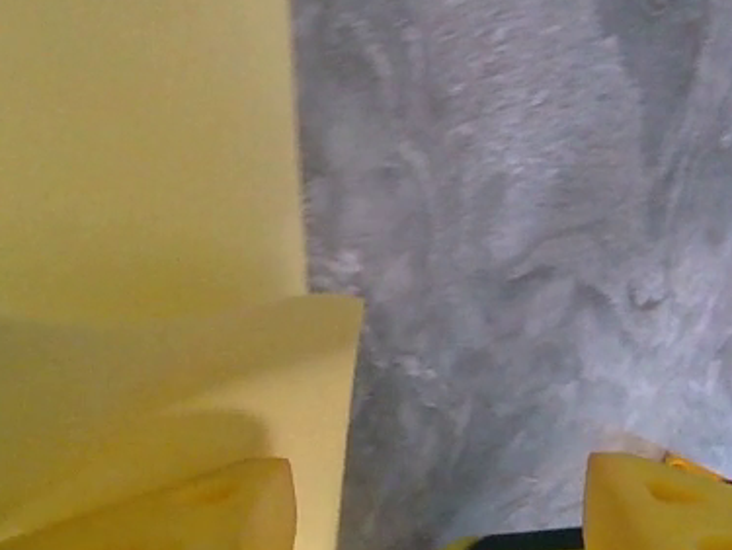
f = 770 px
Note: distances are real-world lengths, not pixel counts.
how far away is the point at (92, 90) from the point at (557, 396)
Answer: It's about 16.6 cm.
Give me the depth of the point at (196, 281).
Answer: About 9.6 cm.
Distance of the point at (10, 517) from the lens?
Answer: It's roughly 8.3 cm from the lens.
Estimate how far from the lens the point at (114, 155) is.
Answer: That's 8.2 cm.
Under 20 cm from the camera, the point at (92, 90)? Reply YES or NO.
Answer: YES
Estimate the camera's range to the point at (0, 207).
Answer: Around 7.5 cm.
